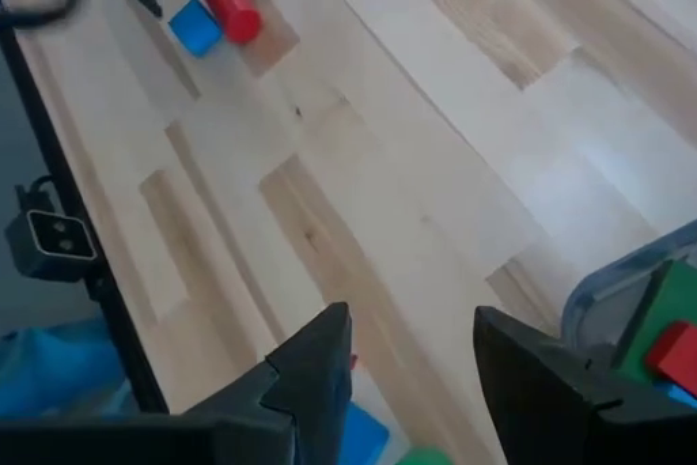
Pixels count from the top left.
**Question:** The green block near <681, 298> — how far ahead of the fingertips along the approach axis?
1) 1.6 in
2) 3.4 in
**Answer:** 2

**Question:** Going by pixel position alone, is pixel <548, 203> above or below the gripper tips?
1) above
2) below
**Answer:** 1

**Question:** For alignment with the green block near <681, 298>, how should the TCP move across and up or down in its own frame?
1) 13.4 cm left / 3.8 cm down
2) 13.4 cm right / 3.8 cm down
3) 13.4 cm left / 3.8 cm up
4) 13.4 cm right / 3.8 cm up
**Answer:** 2

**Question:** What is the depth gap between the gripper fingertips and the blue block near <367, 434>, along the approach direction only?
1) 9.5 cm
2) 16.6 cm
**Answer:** 1

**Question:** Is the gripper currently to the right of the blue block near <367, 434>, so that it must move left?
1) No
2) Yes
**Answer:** 2

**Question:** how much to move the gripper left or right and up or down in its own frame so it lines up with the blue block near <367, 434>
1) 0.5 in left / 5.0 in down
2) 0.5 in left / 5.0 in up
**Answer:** 1

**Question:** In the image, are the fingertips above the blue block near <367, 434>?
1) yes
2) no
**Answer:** 1

